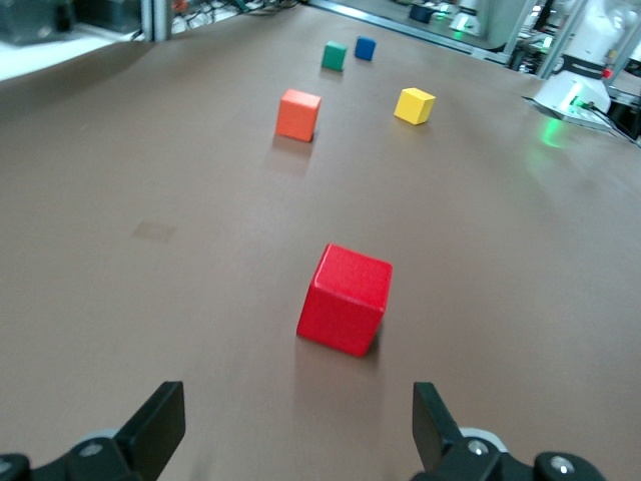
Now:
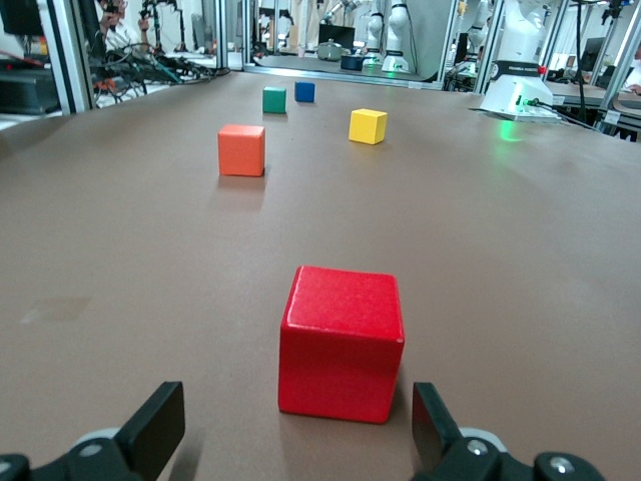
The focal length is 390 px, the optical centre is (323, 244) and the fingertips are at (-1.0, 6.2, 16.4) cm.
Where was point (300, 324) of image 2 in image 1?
[321, 286]
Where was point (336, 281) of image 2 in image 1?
[351, 260]
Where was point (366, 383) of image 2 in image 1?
[355, 330]
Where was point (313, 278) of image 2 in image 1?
[337, 255]
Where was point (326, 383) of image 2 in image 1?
[330, 324]
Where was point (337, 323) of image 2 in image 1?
[345, 289]
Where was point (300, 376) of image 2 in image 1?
[315, 316]
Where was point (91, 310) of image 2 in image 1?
[177, 239]
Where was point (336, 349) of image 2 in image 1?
[340, 305]
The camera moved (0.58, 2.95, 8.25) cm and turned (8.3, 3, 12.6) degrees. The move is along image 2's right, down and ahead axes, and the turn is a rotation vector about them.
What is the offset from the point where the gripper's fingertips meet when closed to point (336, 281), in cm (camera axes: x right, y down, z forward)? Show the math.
In image 1: (351, 260)
Lens distortion: small
With the camera's turn undone = (351, 260) rotated by (-8.3, -3, -12.6) degrees = (340, 312)
Disparity in y = 312 - 281 = 31 px
Pixels from centre = 312 - 244 = 68 px
Depth = (focal length × move down - pixels from centre × move ahead) / disparity = (390 × 2.95 - 68 × 8.25) / 31 = (1150.5 - 561) / 31 = 589.5 / 31 = 19.0 cm
Right of the camera = (x - centre x) × depth / focal length = (336 - 323) × 19.0 / 390 = 0.6 cm
Down from the camera = (y - centre y) × depth / focal length = (281 - 244) × 19.0 / 390 = 1.8 cm
From the fingertips = (right, down, depth) - fingertips = (0.6, 1.8, 19.0) - (-1.0, 6.2, 16.4) = (1.6, -4.4, 2.6) cm
Between the fingers? no
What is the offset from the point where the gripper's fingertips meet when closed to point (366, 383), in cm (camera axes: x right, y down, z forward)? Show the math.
In image 1: (355, 330)
Lens distortion: small
With the camera's turn undone = (355, 330) rotated by (-8.3, -3, -12.6) degrees = (361, 383)
Disparity in x = 361 - 366 = -5 px, too small to triangulate
Estimated depth ≈ 16.2 cm
Right of the camera = (x - centre x) × depth / focal length = (366 - 323) × 16.2 / 390 = 1.8 cm
Down from the camera = (y - centre y) × depth / focal length = (383 - 244) × 16.2 / 390 = 5.8 cm
From the fingertips = (right, down, depth) - fingertips = (1.8, 5.8, 16.2) - (-1.0, 6.2, 16.4) = (2.8, -0.4, -0.2) cm
Between the fingers? maybe
